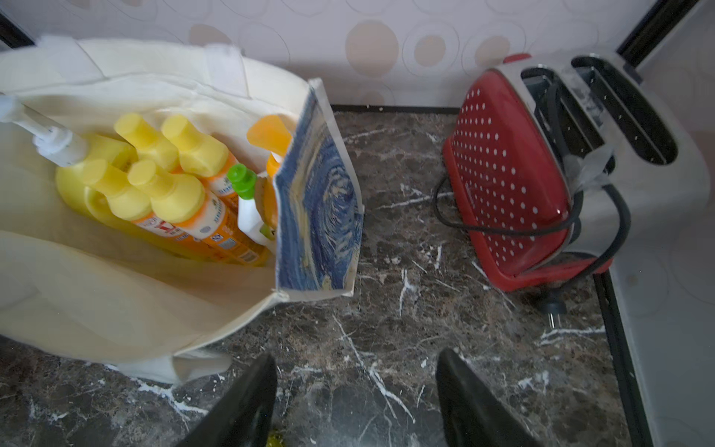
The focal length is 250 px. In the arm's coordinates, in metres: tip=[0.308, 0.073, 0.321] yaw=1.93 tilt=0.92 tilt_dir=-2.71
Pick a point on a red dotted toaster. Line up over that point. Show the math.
Red dotted toaster: at (503, 174)
Where the gripper would land: (377, 356)
Offset right in the image ≈ 0.161 m
Offset up in the image ≈ 0.187 m
Image right, in the arm's axes = (cos(yaw), sin(yaw)) = (cos(1.93), sin(1.93)) = (-0.352, 0.936)
Image up, in the arm's axes = (-sin(yaw), cos(yaw)) = (-0.936, -0.352)
Move = offset right × image right + offset up × image up = 0.161 × (-0.352, 0.936) + 0.187 × (-0.936, -0.352) = (-0.232, 0.085) m
New position = tip + move = (0.308, 0.073) + (-0.232, 0.085) = (0.076, 0.158) m
Distance to move = √((-0.232)² + 0.085²) = 0.247 m
Lined up before moving (within 0.02 m)? 0.247 ≥ 0.02, so no
